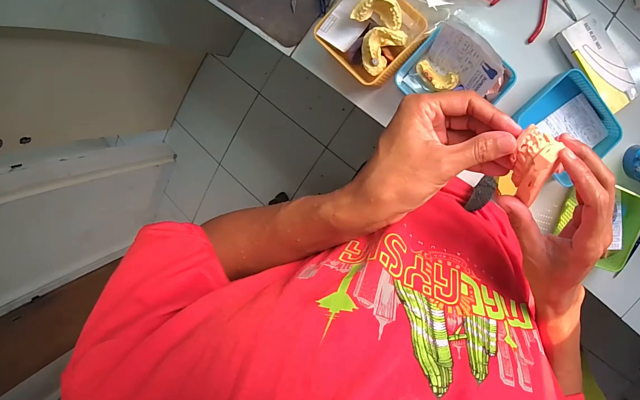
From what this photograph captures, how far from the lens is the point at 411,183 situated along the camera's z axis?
224 mm

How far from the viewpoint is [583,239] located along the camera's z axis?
0.189 m

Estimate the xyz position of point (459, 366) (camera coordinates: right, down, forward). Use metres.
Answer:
(0.082, 0.107, 0.185)

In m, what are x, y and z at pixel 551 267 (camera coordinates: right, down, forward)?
(0.176, 0.057, 0.219)

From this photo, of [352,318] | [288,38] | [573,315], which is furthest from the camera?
[288,38]

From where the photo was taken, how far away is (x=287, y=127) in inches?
58.49

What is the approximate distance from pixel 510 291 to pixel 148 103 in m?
1.784

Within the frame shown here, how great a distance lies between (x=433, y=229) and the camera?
0.320 m

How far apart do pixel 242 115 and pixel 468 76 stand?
125.8 centimetres

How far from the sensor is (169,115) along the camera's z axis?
167.3 centimetres

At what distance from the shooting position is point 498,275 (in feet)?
0.993

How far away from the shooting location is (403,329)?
202 millimetres

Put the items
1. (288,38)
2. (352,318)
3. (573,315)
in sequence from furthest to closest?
(288,38) > (573,315) > (352,318)

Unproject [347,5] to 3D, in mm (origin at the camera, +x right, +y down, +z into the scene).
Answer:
(30, -280, 440)

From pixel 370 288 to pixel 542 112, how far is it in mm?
390

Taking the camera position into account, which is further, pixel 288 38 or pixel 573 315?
pixel 288 38

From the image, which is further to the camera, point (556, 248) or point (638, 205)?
point (638, 205)

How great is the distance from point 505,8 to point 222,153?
4.659ft

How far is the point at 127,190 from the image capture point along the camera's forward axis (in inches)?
62.19

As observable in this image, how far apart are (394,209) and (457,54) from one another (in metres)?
0.304

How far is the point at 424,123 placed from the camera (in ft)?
0.753

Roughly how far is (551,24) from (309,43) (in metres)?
0.401

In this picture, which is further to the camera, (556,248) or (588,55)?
(588,55)
